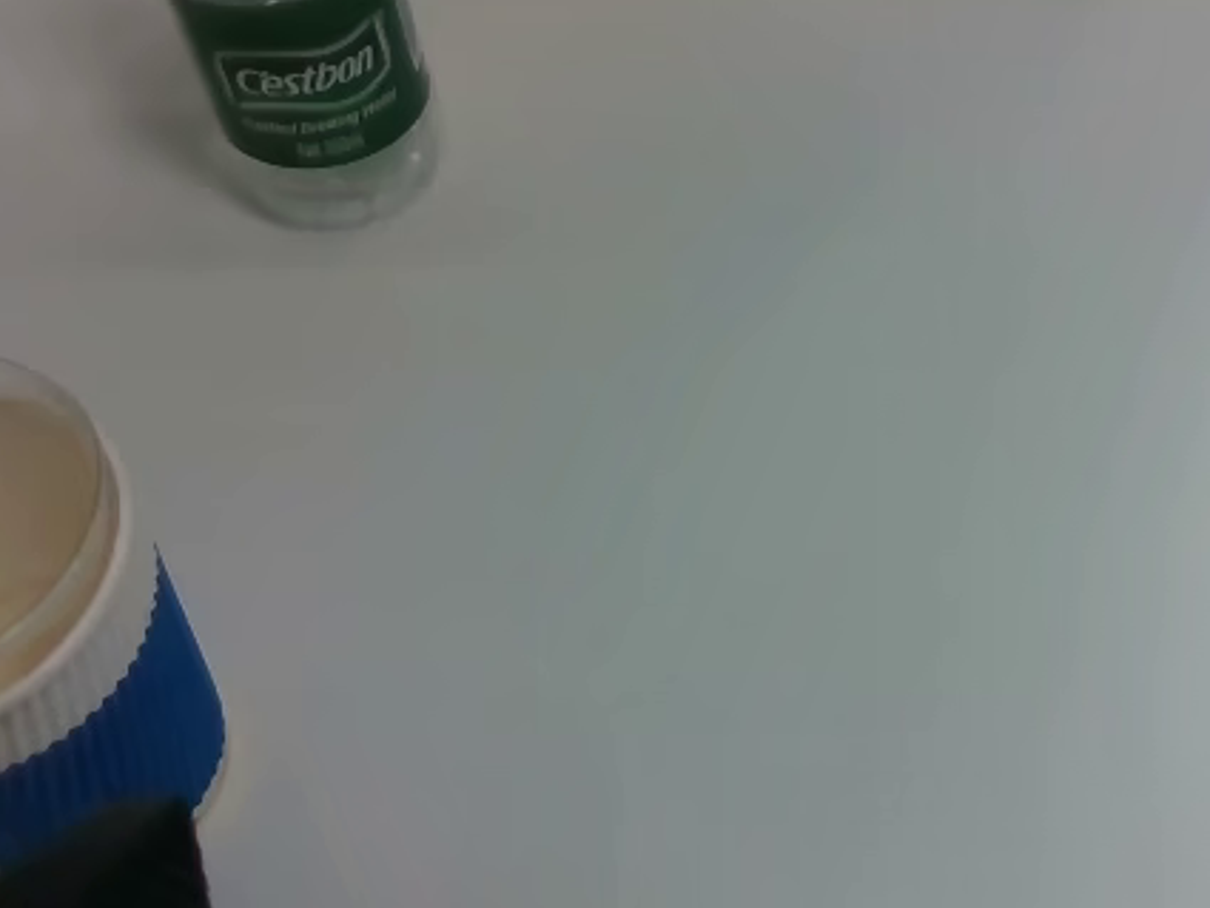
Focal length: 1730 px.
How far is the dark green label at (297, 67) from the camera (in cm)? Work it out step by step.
Real span ≈ 5.0 cm
Edges: (211, 93), (411, 34)
Span in the image = √((411 - 211)² + (93 - 34)²) = 209 px
Distance = focal length × real span / span in the image = 1730 × 5.0 / 209 = 41.4 cm
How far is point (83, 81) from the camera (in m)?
0.479
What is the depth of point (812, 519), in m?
0.405
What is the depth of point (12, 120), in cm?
46.8
